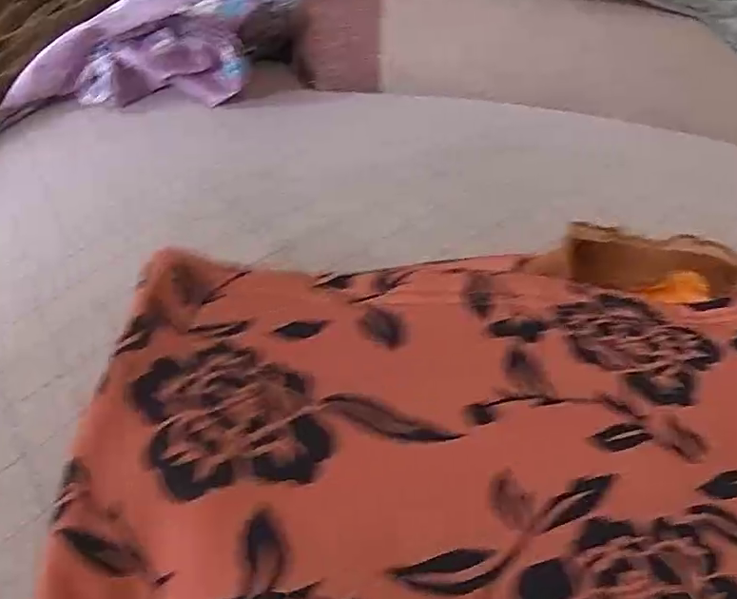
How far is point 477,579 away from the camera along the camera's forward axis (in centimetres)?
14.7

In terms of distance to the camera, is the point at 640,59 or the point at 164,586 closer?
the point at 164,586

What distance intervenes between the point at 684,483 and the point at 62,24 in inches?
24.89

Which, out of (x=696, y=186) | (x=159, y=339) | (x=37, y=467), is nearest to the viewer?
(x=37, y=467)

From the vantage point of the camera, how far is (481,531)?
16.3 centimetres

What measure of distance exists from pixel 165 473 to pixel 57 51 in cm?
50.2

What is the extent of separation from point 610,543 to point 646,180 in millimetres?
305

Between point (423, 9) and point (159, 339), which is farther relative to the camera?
point (423, 9)

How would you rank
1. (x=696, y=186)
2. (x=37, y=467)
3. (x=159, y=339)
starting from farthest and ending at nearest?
(x=696, y=186), (x=159, y=339), (x=37, y=467)

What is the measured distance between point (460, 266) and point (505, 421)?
10.4 centimetres

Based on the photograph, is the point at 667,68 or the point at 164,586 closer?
the point at 164,586

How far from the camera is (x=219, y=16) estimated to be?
0.550m

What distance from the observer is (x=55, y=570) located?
0.148m

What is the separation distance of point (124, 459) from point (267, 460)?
0.169 feet

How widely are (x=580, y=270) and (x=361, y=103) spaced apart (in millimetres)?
298

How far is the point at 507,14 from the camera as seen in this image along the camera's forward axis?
509mm

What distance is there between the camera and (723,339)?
0.244 m

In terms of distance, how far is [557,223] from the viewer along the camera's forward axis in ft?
1.059

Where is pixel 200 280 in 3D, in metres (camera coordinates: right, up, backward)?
(-0.079, 0.011, -0.269)

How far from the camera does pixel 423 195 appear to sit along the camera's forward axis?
13.81 inches

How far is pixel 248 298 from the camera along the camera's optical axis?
0.882ft

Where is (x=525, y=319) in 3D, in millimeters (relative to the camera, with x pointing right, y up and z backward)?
(69, -8, -252)

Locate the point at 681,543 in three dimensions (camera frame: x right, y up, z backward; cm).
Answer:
(9.9, -7.4, -15.5)
